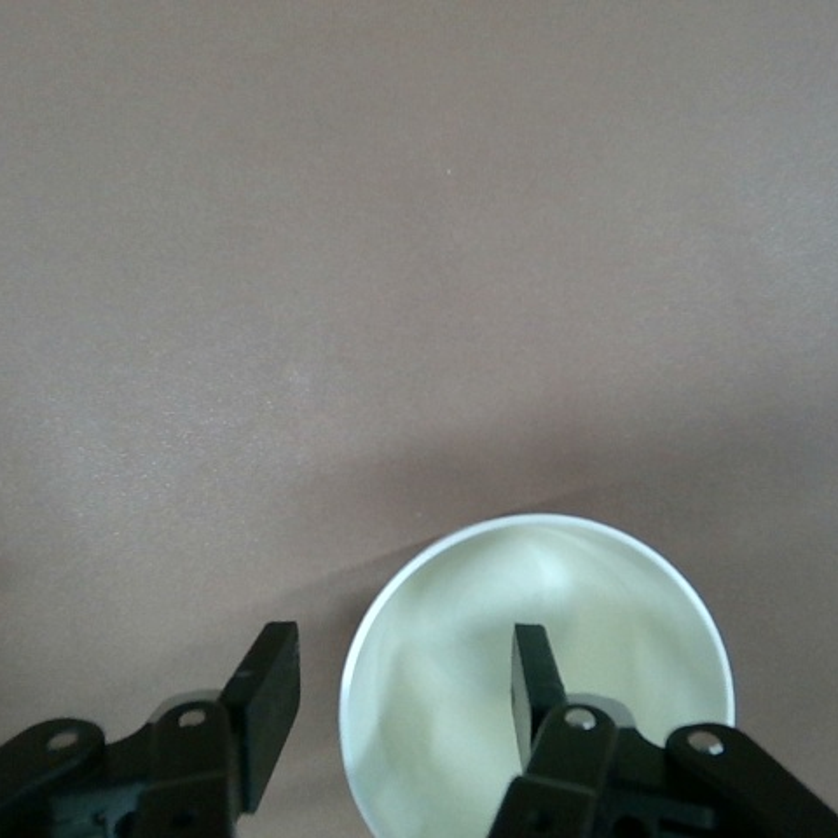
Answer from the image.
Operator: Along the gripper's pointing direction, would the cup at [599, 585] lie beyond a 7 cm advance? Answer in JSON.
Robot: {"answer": false}
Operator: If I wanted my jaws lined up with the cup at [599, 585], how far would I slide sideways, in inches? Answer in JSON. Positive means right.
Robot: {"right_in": 2.2}
